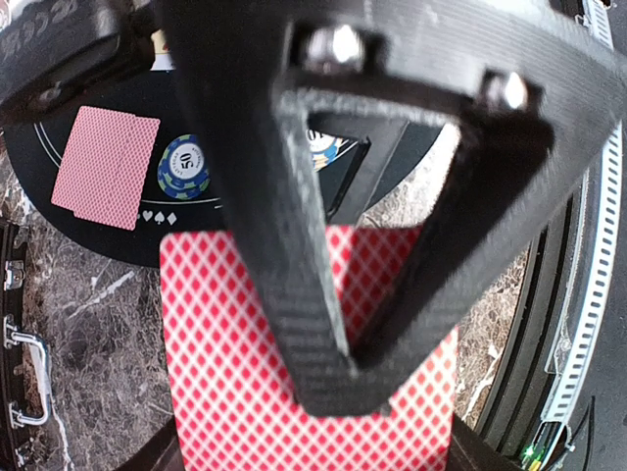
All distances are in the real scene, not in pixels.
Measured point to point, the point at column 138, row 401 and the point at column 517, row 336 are 0.34 meters apart.
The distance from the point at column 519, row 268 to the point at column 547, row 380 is 0.12 meters.
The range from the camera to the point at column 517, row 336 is 0.25 meters.
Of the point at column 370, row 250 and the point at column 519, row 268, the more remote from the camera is the point at column 519, row 268.
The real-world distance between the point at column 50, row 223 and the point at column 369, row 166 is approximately 0.28 meters.
